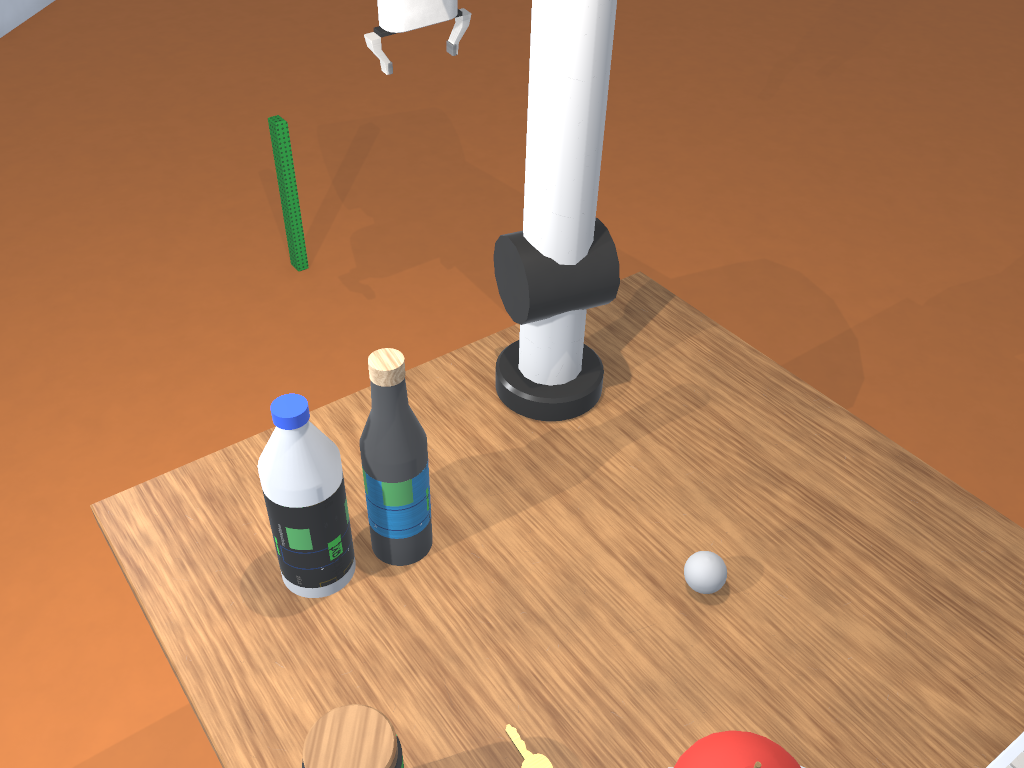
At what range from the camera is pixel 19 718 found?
144.5 centimetres

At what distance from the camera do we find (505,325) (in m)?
2.259

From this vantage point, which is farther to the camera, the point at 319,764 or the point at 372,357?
the point at 372,357

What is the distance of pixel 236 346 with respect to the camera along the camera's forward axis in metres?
2.174

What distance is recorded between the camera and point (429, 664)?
804mm

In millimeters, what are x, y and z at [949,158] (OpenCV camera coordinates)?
(1429, -737, 3003)

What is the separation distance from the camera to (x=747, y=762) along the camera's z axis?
39.0 centimetres

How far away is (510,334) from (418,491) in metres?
0.383

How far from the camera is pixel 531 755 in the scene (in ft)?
2.423

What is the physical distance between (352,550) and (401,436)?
14.4 centimetres

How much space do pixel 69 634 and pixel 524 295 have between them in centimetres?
111.3

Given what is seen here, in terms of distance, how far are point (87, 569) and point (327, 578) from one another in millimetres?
1035

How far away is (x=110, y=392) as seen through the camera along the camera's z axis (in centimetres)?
204.0

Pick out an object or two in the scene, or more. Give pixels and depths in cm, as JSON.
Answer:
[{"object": "ball", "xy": [705, 572], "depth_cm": 84.3}]

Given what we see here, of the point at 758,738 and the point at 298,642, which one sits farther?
the point at 298,642

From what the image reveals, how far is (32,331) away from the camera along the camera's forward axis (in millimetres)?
2203

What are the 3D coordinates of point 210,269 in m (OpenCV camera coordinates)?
(-0.794, -0.302, 2.422)

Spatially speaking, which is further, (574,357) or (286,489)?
(574,357)
